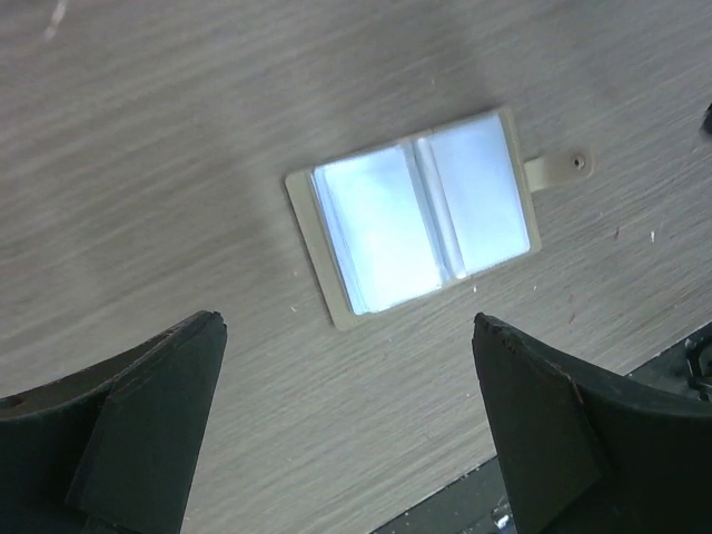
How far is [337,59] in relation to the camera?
26.3 cm

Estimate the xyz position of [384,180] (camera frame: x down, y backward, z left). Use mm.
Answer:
(-55, -272, -17)

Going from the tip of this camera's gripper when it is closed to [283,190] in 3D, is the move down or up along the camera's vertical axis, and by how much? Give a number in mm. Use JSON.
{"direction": "up", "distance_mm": 66}

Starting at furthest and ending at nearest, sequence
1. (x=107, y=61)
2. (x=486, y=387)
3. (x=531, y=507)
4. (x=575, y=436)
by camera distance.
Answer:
(x=107, y=61)
(x=486, y=387)
(x=531, y=507)
(x=575, y=436)

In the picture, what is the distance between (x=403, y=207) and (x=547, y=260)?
12.3 cm

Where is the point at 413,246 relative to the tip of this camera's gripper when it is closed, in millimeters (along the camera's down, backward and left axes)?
(-33, -132, -39)

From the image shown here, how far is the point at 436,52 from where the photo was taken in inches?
10.95

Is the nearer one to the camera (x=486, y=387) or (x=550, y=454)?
(x=550, y=454)

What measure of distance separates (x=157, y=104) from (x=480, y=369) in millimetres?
221

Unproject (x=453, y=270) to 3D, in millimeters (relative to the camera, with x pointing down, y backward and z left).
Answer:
(1, -291, -64)

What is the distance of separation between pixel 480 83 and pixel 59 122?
0.252 m

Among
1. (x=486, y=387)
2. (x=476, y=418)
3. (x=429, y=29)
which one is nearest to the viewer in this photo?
(x=486, y=387)

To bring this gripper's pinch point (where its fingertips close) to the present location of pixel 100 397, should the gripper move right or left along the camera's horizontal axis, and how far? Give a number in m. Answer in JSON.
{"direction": "left", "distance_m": 0.042}

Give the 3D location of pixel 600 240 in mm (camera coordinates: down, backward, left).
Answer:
(-22, -329, -184)

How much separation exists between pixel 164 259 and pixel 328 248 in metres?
0.097

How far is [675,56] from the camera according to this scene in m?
0.324

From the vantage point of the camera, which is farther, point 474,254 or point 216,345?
point 474,254

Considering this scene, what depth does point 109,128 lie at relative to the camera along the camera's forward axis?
23.8 centimetres

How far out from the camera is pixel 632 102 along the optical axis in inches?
12.60

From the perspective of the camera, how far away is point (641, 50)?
316mm

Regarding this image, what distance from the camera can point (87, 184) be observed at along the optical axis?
238mm

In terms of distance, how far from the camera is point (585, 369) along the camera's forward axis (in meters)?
0.093

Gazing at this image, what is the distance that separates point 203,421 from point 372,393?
0.185 meters

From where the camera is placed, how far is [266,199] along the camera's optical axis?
0.264 m

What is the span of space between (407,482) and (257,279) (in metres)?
0.183

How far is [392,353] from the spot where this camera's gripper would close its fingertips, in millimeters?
156
